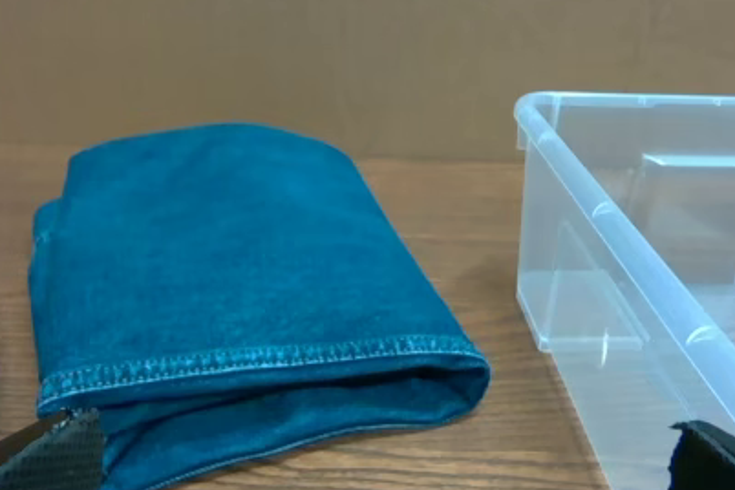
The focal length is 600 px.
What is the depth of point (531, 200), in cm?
35.8
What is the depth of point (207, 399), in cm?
27.3
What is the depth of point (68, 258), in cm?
32.9
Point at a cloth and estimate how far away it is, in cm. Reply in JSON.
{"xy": [245, 326], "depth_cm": 28.4}
